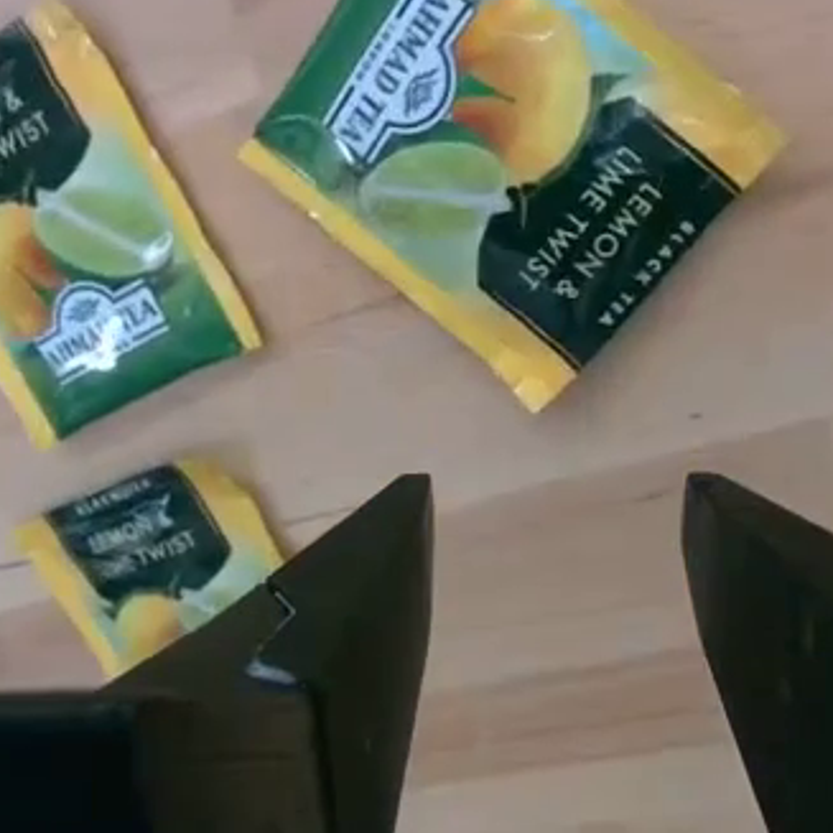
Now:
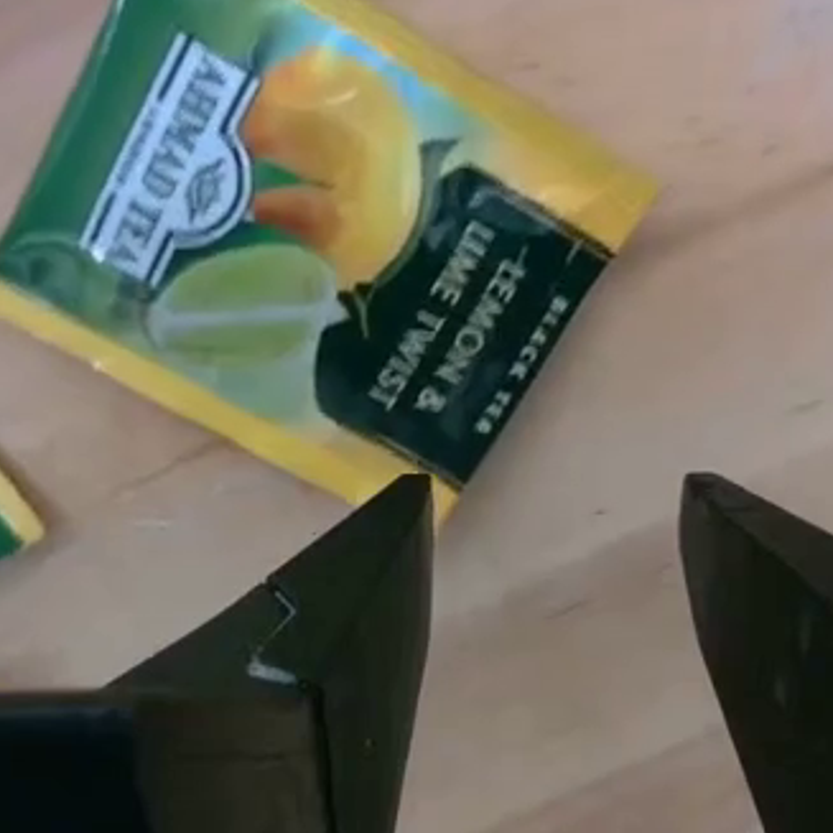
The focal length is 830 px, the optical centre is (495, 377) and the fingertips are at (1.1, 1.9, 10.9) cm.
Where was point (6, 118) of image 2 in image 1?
[288, 21]
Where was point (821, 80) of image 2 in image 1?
out of view
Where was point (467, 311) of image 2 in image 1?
[608, 219]
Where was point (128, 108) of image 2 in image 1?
[373, 22]
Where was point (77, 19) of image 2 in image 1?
out of view
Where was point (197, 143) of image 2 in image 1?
[419, 54]
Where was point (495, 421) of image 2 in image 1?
[617, 317]
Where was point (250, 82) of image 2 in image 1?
[467, 10]
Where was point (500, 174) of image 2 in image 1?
[654, 109]
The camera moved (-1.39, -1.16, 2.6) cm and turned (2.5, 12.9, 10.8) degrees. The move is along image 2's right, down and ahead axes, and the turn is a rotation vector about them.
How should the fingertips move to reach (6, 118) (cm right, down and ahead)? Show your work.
Same point in image 1: (288, 21)
Lens distortion: small
Corrected for the turn = (288, 21) rotated by (-2.5, -12.9, -10.8) degrees = (13, 98)
Disparity in y = 98 - 118 = -20 px
Pixels from centre = 98 - 377 = -279 px
Depth = (focal length × move down - pixels from centre × move ahead) / disparity = (830 × (-1.16) - (-279) × 2.6) / (-20) = (-962.8 - (-725.4)) / (-20) = -237.4 / (-20) = 11.9 cm
Right of the camera = (x - centre x) × depth / focal length = (6 - 495) × 11.9 / 830 = -7.0 cm
Down from the camera = (y - centre y) × depth / focal length = (118 - 377) × 11.9 / 830 = -3.7 cm
From the fingertips = (right, down, depth) - fingertips = (-7.0, -3.7, 11.9) - (1.1, 1.9, 10.9) = (-8.1, -5.6, 1.0) cm
Between the fingers? no
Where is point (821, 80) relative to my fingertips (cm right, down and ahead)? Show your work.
Same point in image 1: out of view, so can't triangulate
Depth by eye ≈ 11.7 cm
Right of the camera = (x - centre x) × depth / focal length = (821 - 495) × 11.7 / 830 = 4.6 cm
Down from the camera = (y - centre y) × depth / focal length = (80 - 377) × 11.7 / 830 = -4.2 cm
From the fingertips = (right, down, depth) - fingertips = (4.6, -4.2, 11.7) - (1.1, 1.9, 10.9) = (3.5, -6.1, 0.8) cm
Between the fingers? no
